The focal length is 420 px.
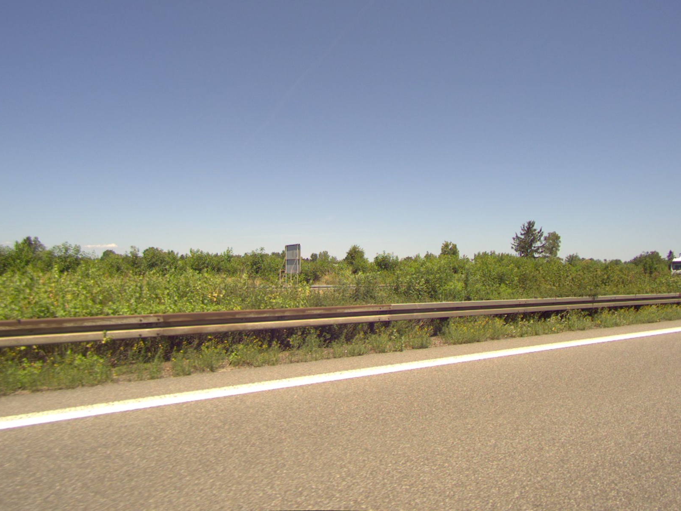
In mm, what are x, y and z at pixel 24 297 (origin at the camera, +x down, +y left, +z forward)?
(549, 4360, 5564)

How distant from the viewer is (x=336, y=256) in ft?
138

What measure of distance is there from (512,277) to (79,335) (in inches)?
397

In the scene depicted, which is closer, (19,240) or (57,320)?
(57,320)

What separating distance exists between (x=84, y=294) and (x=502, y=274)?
976cm

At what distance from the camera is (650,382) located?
562cm

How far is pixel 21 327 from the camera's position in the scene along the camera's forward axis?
4.69 metres

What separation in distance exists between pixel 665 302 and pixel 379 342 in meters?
11.6

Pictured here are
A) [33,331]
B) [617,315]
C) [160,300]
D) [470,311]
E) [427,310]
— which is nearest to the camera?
[33,331]

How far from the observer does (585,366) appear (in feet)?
20.9

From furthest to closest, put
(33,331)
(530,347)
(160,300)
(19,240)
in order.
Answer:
(19,240) > (530,347) > (160,300) > (33,331)

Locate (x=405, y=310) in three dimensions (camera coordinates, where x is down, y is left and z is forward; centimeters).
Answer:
(100, -121, 799)

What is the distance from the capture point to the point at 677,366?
645 cm

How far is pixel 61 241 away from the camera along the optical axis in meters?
29.2

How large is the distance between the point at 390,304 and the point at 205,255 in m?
29.0

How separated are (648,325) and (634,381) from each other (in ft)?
20.4

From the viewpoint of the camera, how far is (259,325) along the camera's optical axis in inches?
249

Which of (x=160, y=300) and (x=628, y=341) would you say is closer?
(x=160, y=300)

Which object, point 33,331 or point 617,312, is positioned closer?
point 33,331

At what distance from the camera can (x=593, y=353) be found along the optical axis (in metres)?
7.12

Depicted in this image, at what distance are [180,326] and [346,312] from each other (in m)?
2.84

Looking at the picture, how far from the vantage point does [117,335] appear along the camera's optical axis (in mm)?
5287

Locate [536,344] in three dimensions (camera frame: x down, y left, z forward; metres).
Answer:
(1.55, -3.54, 7.78)
